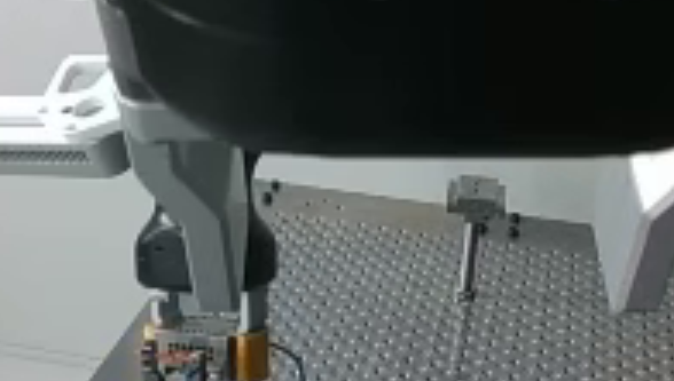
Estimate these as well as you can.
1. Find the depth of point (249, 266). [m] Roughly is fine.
0.53 m
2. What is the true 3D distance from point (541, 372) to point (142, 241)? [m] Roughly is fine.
0.38 m
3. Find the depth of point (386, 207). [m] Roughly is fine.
1.02 m
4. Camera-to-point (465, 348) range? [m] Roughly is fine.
0.82 m
